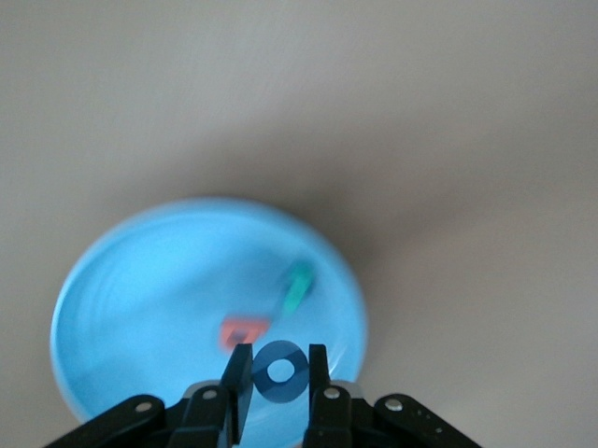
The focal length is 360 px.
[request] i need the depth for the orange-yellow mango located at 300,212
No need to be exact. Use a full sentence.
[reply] There isn't an orange-yellow mango in this view.
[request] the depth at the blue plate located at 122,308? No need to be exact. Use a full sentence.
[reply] From the lens, the blue plate located at 122,308 is about 236 mm away.
